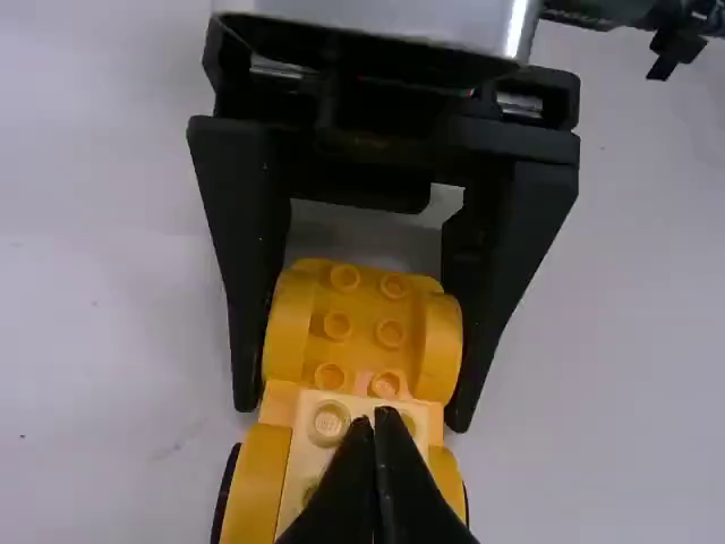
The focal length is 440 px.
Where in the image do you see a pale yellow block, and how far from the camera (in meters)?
(329, 424), 0.108 meters

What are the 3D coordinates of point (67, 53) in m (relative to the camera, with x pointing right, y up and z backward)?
(-0.132, 0.096, -0.189)

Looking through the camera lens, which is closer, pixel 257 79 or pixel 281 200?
pixel 257 79

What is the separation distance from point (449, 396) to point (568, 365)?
2.52 inches

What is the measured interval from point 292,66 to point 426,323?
74mm

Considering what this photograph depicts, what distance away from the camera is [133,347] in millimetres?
135

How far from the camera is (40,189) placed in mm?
155

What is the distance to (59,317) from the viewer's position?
0.444 ft

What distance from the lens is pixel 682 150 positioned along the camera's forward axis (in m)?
0.239

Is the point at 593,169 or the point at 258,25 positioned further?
the point at 593,169

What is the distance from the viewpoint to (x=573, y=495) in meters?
0.138

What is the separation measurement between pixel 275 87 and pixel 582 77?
21.7 cm

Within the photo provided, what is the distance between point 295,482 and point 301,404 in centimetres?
1.8

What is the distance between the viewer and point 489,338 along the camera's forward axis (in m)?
0.121

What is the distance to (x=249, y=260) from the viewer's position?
11.3 centimetres

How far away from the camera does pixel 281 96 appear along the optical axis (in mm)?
112

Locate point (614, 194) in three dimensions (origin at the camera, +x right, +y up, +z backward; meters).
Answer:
(0.116, 0.039, -0.211)
